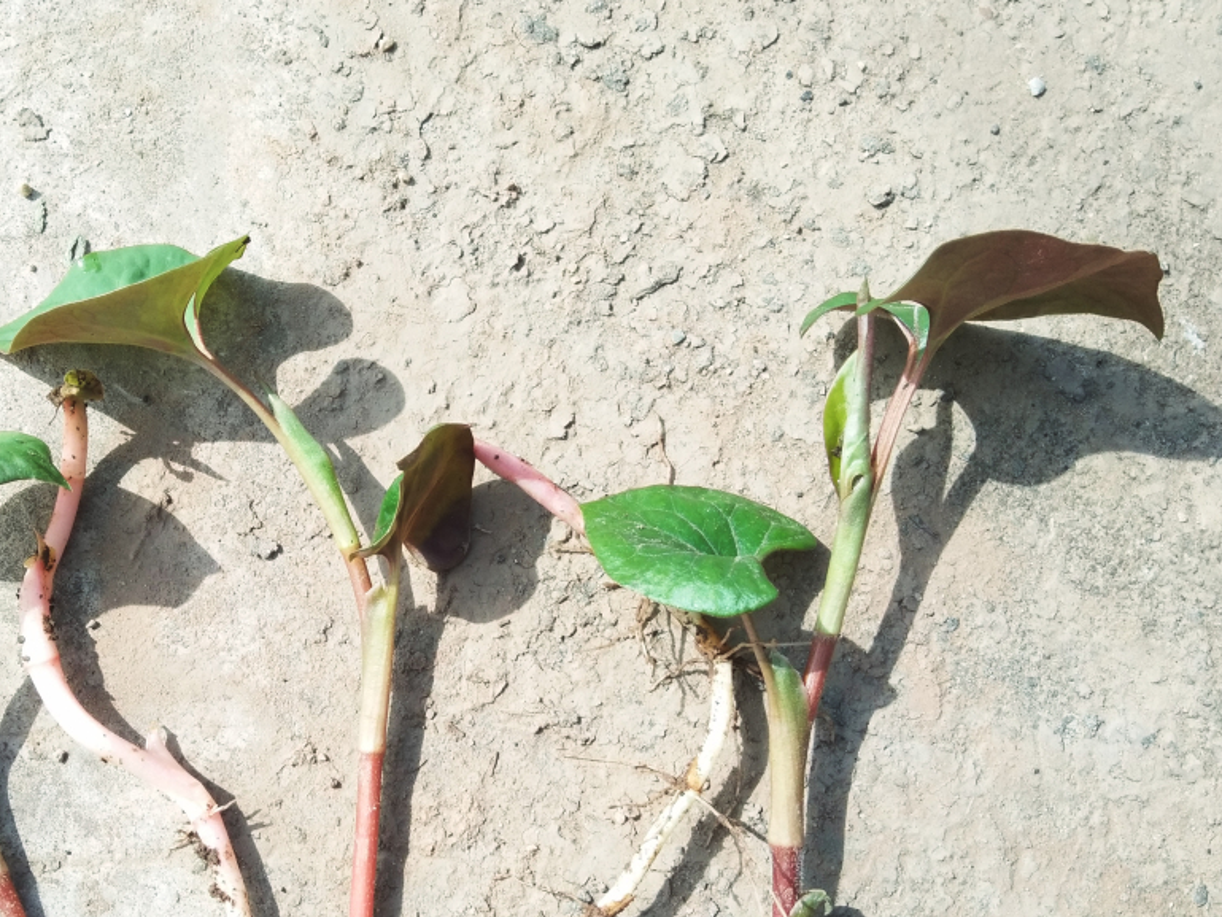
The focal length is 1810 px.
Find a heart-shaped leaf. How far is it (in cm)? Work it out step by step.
Position in the image: (1014, 285)
Opposite edges: (809, 312), (1160, 272)
Span in pixels = √((1160 − 809)² + (312 − 272)²) = 353 px
True span ≈ 4.9 cm
Depth = focal length × true span / span in pixels = 1810 × 4.9 / 353 = 25.1 cm
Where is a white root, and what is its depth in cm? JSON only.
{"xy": [142, 755], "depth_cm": 26.2}
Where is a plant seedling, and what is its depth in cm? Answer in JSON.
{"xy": [857, 483], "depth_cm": 25.2}
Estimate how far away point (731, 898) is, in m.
0.262
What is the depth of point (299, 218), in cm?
28.1
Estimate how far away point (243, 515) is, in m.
0.274
